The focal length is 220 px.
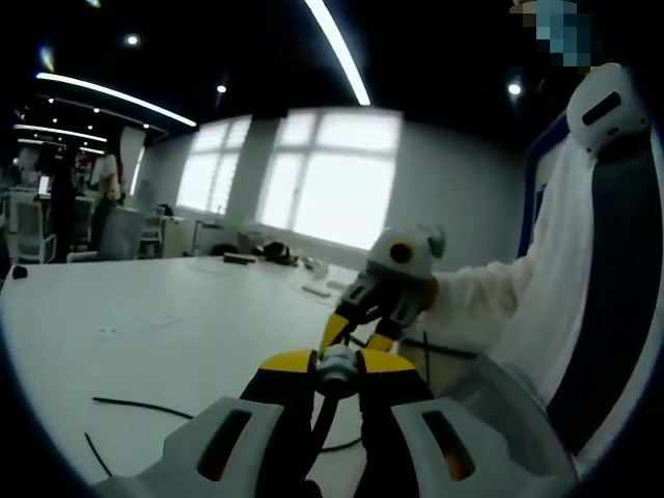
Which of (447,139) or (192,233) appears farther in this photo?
(192,233)

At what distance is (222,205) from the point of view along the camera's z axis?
306.0 cm

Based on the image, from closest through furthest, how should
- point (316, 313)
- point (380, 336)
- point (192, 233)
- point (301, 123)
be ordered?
1. point (380, 336)
2. point (316, 313)
3. point (301, 123)
4. point (192, 233)

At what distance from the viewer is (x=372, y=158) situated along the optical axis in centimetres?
238.0

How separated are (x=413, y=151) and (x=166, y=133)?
17.601 feet

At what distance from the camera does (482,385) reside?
0.643 feet

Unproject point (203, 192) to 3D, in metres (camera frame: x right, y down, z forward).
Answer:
(-2.258, -1.001, 3.208)

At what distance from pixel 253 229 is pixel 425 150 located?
94.77 inches

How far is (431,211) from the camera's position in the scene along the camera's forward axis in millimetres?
2184

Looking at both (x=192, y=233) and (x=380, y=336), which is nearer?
(x=380, y=336)

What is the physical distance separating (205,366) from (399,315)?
0.417 metres

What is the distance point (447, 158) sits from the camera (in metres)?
2.090

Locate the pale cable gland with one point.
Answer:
(337, 364)

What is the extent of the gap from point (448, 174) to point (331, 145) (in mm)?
1448

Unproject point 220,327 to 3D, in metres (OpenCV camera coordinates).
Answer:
(-0.328, 0.220, 0.541)

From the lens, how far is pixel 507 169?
1.848 m

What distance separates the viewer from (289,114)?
2.691m

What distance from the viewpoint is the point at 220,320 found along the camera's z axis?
58.1 cm
